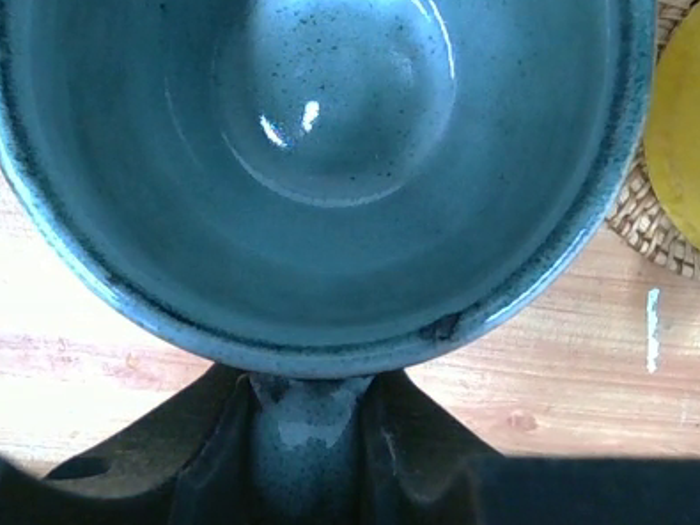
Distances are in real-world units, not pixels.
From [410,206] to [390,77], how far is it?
2.5cm

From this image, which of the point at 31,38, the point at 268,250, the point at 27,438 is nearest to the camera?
the point at 31,38

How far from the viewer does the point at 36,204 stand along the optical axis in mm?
86

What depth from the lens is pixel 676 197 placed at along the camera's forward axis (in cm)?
17.1

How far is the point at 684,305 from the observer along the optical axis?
0.204 meters

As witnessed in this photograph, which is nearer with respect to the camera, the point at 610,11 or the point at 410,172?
the point at 610,11

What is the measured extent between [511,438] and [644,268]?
64 mm

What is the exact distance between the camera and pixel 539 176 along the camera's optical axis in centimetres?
10.1

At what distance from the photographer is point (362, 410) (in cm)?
9.9

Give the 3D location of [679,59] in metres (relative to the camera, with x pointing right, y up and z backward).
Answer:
(0.080, 0.049, -0.166)

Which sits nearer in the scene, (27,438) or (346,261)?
(346,261)

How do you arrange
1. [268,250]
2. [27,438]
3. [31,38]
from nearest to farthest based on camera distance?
[31,38]
[268,250]
[27,438]

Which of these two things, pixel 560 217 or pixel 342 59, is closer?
pixel 560 217

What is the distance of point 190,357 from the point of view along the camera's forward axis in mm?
196

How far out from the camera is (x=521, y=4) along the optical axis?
107 mm

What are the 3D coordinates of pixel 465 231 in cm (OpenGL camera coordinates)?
(1.9, 0.5, -11.3)

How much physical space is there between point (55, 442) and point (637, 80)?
0.597ft

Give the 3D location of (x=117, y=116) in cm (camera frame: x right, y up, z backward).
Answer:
(-3.6, 2.3, -10.7)

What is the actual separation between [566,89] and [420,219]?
0.034 m

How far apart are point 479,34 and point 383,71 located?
0.019 metres

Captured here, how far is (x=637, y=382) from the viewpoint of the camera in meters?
0.209

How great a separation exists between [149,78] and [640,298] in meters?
0.154

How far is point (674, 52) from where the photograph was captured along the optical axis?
17.0 cm
